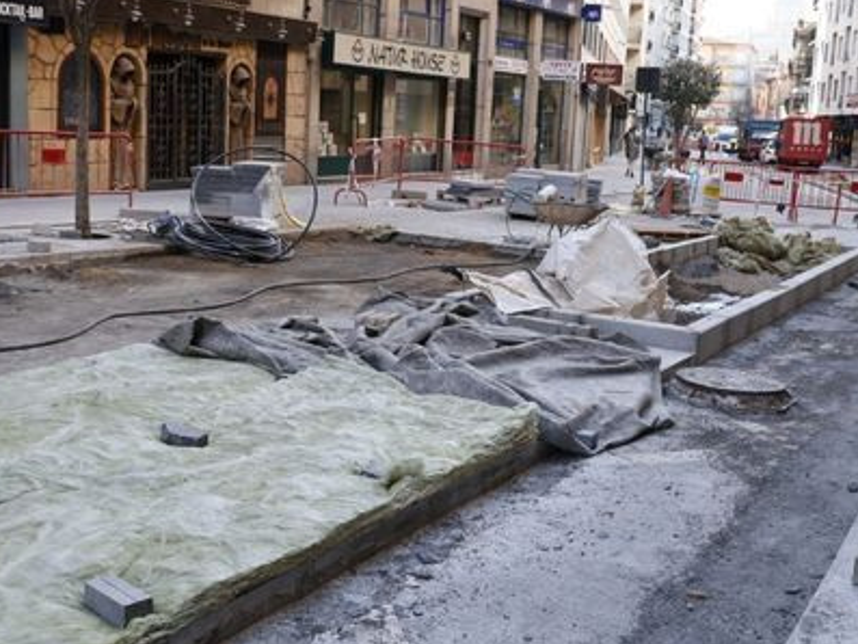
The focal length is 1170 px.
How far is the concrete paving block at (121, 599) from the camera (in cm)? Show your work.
Opposite edges: (86, 581), (148, 615)
True size ≈ 22.0 cm
Size in the image = √((148 - 86)² + (615 - 581)²) = 71 px
Depth = focal length × true size / size in the image = 1170 × 22.0 / 71 = 362.5 cm
